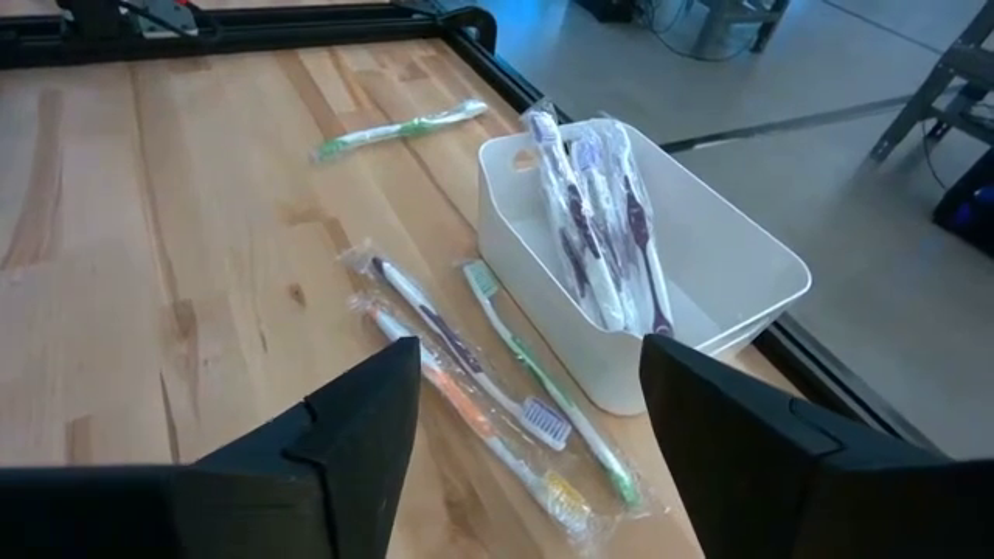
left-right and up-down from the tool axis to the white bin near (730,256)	14.8 centimeters to the right, 5.1 centimeters down.
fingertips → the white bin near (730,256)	27.4 centimeters.
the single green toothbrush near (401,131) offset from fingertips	9.9 centimeters to the left, 1.6 centimeters up, 40.0 centimeters forward.
